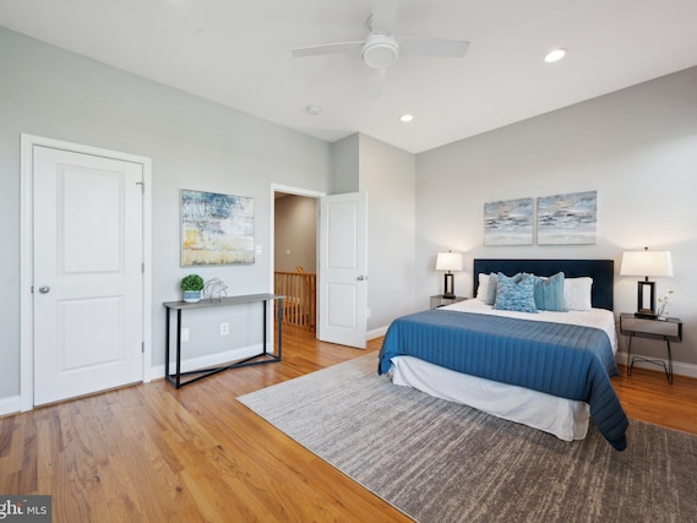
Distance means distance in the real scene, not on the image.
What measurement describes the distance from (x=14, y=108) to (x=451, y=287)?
16.5 ft

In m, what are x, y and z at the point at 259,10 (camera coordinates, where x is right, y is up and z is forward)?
(-0.63, 1.79, 2.25)

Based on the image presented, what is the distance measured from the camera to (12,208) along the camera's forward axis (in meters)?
2.52

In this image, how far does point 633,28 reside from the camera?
2388 millimetres

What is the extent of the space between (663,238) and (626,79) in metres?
1.69

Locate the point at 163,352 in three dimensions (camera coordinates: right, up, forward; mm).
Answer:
(-1880, -925, 3248)

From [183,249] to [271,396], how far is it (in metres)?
1.78

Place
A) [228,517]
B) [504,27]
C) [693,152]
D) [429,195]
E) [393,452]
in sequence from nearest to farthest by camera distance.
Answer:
[228,517] → [393,452] → [504,27] → [693,152] → [429,195]

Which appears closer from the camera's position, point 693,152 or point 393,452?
point 393,452

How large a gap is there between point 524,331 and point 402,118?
2.92 m

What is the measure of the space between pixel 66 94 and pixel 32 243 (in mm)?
1281

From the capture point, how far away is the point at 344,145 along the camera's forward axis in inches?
182

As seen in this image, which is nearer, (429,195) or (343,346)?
(343,346)

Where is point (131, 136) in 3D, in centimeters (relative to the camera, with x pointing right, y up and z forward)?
(-206, 119, 304)

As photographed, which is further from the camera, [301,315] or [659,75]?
[301,315]

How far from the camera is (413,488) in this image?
166 centimetres

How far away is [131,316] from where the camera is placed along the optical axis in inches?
121

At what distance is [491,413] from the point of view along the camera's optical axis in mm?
2380

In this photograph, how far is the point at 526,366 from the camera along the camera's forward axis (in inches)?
85.0

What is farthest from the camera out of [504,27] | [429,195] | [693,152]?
[429,195]

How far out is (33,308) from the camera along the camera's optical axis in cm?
261

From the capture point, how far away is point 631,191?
3.32m

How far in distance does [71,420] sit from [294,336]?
2.82m
